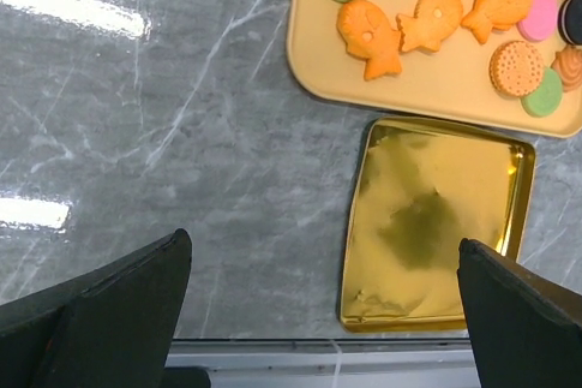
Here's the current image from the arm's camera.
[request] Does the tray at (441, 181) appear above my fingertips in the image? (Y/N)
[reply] Y
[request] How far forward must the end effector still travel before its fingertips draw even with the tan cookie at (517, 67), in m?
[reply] 0.25 m
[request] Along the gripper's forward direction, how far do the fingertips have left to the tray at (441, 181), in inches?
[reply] 7 in
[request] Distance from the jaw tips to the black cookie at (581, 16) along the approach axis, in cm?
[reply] 31 cm
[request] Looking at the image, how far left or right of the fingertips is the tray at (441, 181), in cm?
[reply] 9 cm to the right
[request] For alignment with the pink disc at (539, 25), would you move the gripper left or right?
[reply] right
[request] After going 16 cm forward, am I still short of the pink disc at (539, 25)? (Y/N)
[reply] Y
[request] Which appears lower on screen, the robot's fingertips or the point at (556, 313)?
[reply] the point at (556, 313)
